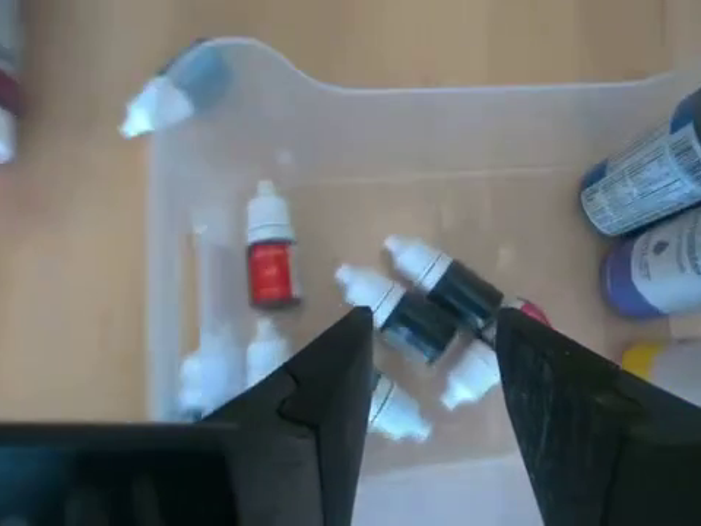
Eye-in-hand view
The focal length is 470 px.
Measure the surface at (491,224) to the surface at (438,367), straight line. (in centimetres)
Roughly 6.5 cm.
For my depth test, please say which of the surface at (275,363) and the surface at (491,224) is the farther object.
The surface at (491,224).
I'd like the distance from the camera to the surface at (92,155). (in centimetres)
Roughly 19.8 cm.
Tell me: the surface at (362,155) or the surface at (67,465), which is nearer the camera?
The surface at (67,465).
